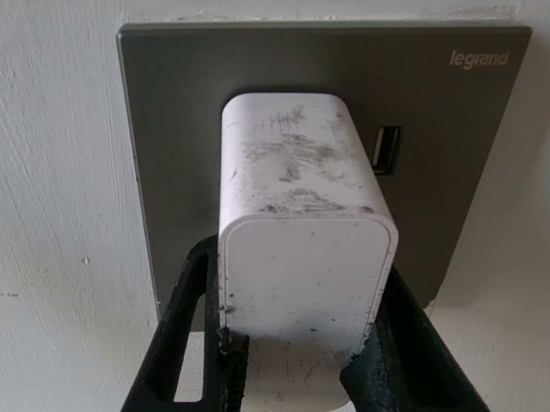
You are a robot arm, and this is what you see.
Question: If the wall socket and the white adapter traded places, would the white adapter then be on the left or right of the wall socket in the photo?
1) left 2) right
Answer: 2)

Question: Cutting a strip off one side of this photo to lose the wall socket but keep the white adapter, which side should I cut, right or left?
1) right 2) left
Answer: 1)

